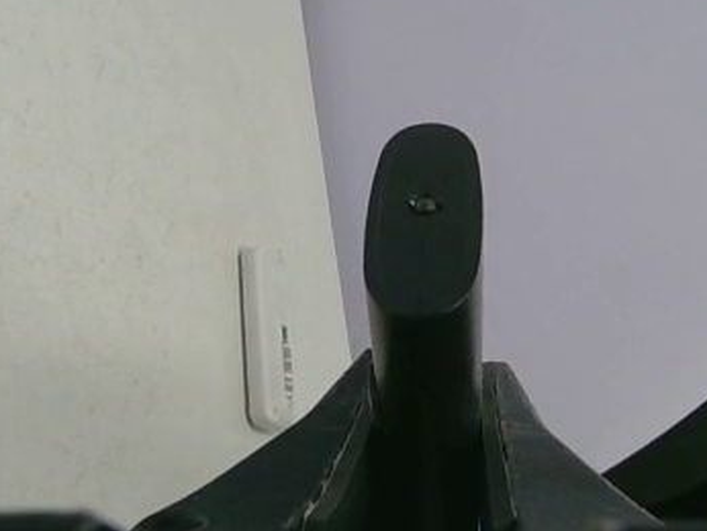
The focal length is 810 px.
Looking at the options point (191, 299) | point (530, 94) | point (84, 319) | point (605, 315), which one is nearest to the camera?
point (84, 319)

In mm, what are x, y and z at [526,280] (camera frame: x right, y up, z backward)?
(187, -16, -852)

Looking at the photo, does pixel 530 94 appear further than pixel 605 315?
Yes

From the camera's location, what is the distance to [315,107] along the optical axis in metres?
0.95

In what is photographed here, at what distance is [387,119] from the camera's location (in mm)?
922

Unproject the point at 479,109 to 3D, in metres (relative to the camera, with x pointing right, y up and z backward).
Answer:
(0.142, 0.176, -0.898)

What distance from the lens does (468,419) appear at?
3.94 inches

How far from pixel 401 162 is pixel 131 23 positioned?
449mm

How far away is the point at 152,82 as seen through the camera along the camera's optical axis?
52.0 centimetres

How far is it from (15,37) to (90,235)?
97mm

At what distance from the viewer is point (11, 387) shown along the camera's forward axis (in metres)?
0.34

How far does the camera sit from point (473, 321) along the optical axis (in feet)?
0.30

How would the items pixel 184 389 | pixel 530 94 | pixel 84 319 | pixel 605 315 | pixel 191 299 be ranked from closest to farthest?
pixel 84 319, pixel 184 389, pixel 191 299, pixel 605 315, pixel 530 94

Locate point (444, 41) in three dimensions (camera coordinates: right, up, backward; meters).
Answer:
(0.106, 0.257, -0.922)

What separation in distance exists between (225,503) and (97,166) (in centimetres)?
37.9

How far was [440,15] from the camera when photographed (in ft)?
3.05

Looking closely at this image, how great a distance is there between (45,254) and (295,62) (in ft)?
1.78

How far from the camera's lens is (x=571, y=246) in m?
0.84

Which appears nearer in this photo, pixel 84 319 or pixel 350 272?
pixel 84 319

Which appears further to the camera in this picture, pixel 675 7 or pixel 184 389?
pixel 675 7

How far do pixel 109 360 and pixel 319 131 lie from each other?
570mm

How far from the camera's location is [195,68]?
0.59m

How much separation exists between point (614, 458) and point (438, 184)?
2.543ft
